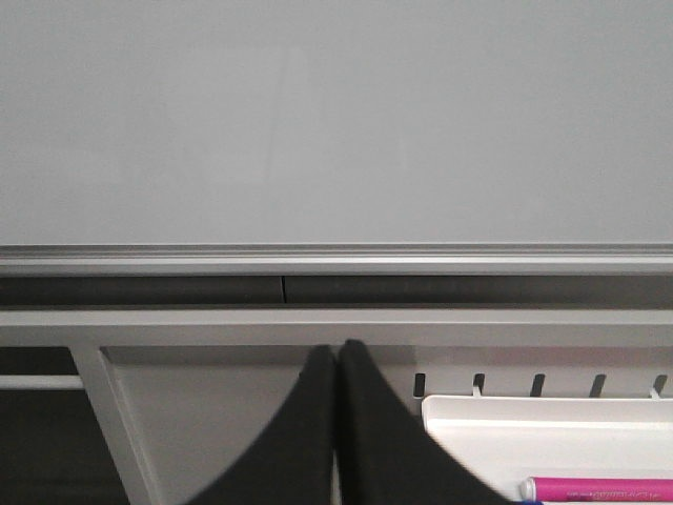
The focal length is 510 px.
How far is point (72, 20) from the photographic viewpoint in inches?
9.36

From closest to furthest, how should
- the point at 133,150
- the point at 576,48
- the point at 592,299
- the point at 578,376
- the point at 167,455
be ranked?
the point at 576,48 < the point at 133,150 < the point at 592,299 < the point at 578,376 < the point at 167,455

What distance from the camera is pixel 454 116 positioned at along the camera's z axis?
0.843 feet

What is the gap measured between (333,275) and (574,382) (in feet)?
0.628

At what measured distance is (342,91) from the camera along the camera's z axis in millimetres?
251

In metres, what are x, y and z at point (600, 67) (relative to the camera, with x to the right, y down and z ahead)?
(0.122, -0.081, 0.243)

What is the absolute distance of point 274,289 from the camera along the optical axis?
32.2 centimetres

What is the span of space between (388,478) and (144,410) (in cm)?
36.3

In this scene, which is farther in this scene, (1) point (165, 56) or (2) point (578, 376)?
(2) point (578, 376)

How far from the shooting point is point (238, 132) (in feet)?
0.863

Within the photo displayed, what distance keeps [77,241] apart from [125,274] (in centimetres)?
3.2

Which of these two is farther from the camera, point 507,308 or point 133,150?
point 507,308

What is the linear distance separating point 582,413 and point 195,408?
277 millimetres

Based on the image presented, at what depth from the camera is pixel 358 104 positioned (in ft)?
0.835

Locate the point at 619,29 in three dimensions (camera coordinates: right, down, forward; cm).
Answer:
(12.6, -9.6, 23.5)

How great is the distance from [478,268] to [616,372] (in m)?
0.142

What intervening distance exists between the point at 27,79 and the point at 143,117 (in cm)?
5.6

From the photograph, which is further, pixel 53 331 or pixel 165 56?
pixel 53 331

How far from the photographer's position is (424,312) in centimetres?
32.6

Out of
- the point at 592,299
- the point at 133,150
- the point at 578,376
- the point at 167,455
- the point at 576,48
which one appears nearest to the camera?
the point at 576,48

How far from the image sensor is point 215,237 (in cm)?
29.6

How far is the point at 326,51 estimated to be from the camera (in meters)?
0.242

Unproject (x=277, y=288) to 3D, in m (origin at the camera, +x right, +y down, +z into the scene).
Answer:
(-0.040, 0.029, 0.321)
